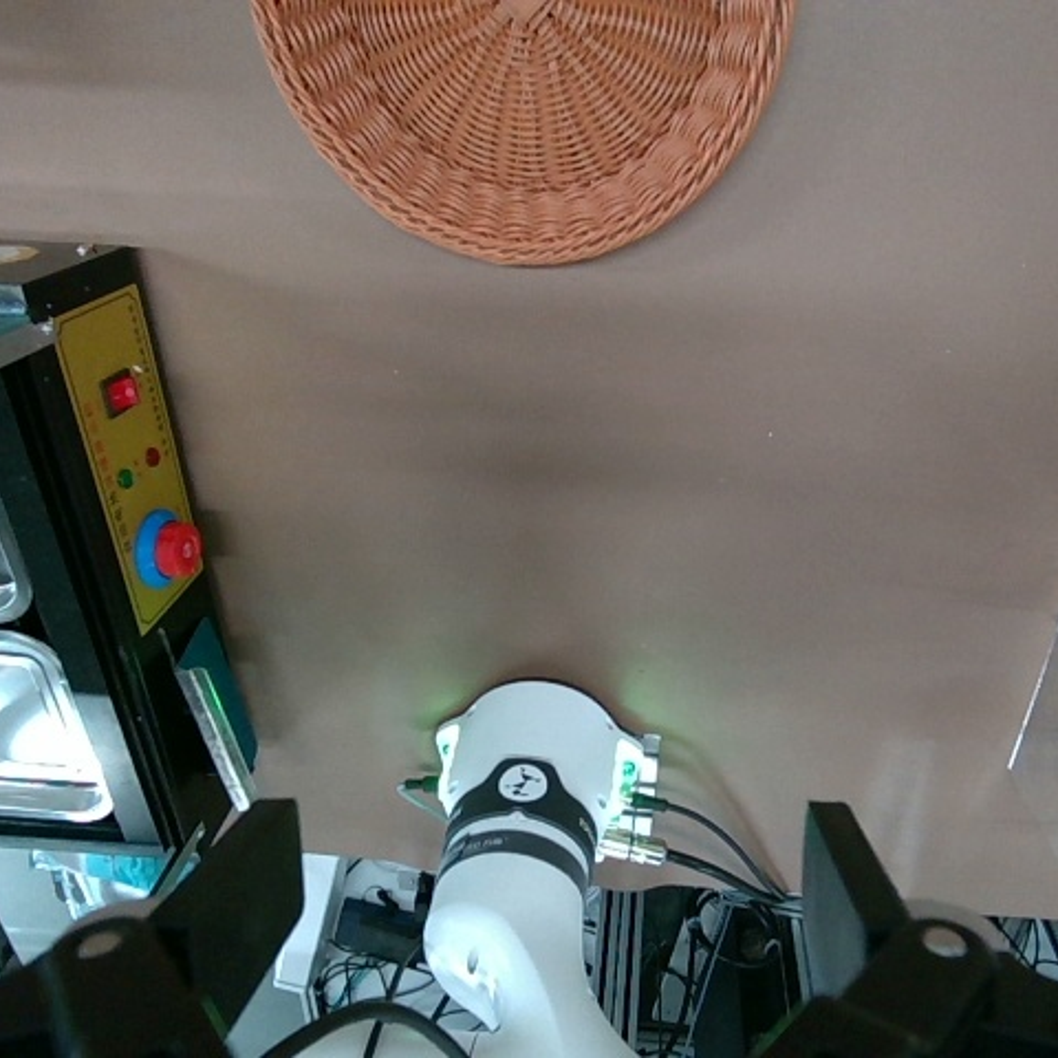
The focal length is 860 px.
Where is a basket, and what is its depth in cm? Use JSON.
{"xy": [516, 131], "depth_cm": 51.9}
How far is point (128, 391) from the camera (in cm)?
57.8
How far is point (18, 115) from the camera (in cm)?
54.6
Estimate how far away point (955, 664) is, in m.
0.72
